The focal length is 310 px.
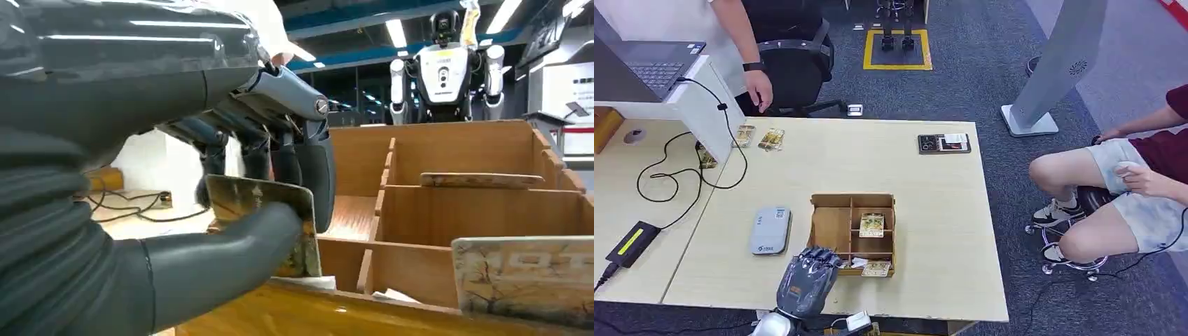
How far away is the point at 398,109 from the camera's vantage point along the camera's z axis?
202.3 centimetres

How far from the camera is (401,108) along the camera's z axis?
200.9 centimetres

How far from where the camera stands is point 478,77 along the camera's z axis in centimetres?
192.1
